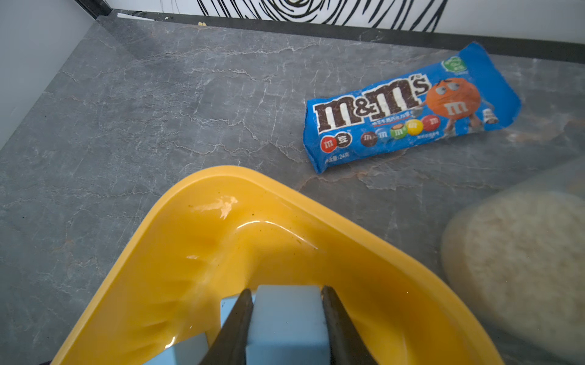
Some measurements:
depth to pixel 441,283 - 6.8cm.
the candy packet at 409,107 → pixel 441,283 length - 11.7cm.
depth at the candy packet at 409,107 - 14.5cm.
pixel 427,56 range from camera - 16.5cm.
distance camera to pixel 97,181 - 23.3cm.
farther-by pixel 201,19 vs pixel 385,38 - 10.3cm.
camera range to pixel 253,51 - 22.4cm.
